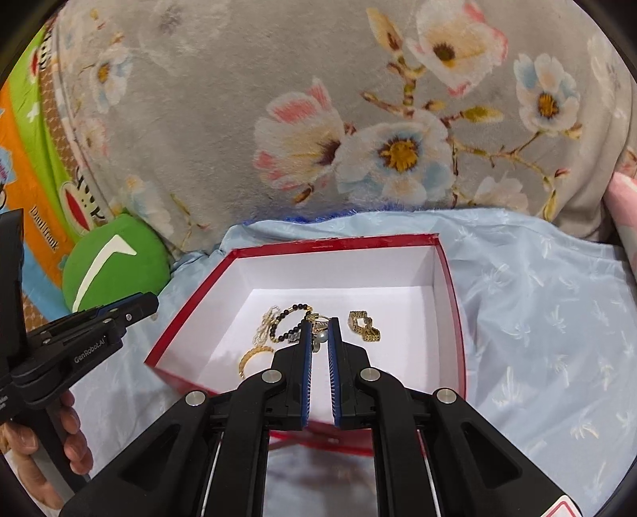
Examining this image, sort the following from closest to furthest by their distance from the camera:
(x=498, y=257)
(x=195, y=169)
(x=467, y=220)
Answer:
(x=498, y=257)
(x=467, y=220)
(x=195, y=169)

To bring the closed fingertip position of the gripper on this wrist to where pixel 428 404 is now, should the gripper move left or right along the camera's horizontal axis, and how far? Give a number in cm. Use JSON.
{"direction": "right", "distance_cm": 3.4}

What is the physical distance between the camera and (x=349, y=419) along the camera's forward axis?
6.3 centimetres

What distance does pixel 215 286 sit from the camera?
0.360 meters

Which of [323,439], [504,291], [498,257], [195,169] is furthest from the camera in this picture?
[195,169]

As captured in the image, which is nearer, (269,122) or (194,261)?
(269,122)

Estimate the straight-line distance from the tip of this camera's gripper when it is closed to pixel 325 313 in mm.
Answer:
228

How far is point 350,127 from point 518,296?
1.178 feet

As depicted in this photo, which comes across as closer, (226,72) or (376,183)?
(226,72)

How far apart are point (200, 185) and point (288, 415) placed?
1.684 feet

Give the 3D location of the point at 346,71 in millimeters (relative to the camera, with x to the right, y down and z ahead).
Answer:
(38, -287, 277)

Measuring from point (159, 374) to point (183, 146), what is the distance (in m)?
0.409

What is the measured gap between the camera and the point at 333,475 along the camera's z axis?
172mm

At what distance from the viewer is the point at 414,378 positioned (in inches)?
9.40

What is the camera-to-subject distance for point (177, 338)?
0.279 meters

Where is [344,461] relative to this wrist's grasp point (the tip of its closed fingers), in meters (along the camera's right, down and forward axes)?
(0.022, 0.151, 0.053)

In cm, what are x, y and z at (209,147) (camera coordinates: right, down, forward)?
(-20.9, -22.7, 39.5)

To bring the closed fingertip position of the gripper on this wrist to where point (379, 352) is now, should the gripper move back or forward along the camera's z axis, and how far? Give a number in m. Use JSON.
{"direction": "forward", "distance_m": 0.150}

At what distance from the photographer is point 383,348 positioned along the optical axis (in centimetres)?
28.3

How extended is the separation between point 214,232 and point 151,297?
1.331 ft

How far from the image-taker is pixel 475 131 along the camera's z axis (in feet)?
0.986

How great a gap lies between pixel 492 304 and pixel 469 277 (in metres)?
0.057

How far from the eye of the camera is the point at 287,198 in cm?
47.3

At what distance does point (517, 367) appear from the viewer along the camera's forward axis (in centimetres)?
18.8

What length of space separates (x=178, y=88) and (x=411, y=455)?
0.522 meters

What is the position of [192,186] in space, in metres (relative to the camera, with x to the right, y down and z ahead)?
(-0.274, -0.174, 0.460)

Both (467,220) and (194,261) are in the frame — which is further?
(194,261)
